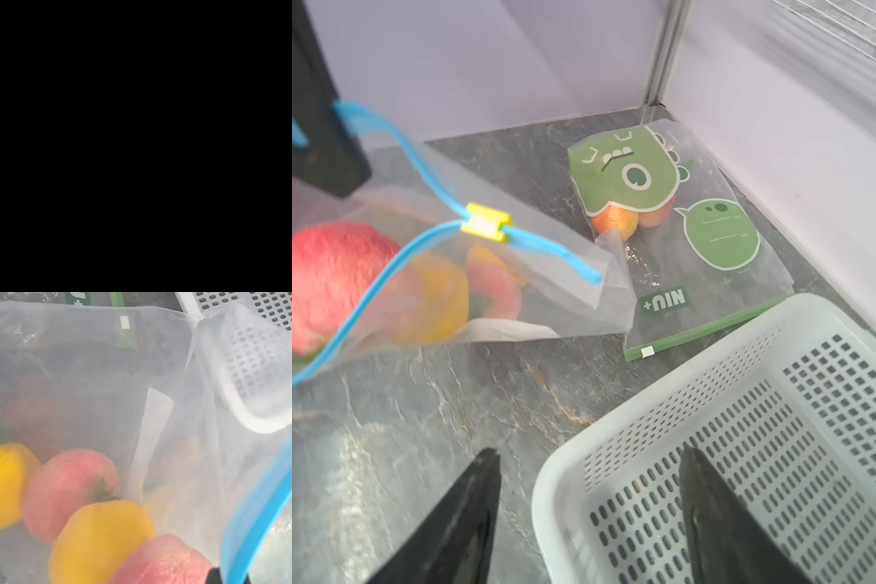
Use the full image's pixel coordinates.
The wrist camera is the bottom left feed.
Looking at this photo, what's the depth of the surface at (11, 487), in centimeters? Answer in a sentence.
Along the camera's viewing axis, the surface at (11, 487) is 29.1 centimeters out.
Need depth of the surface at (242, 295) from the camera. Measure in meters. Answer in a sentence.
Seen from the camera, the surface at (242, 295) lies at a depth of 0.390 meters.
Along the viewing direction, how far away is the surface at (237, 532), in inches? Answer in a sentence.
The camera sees the surface at (237, 532) at a depth of 3.4 inches.
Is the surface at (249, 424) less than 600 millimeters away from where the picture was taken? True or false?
True
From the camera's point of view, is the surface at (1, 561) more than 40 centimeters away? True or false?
False
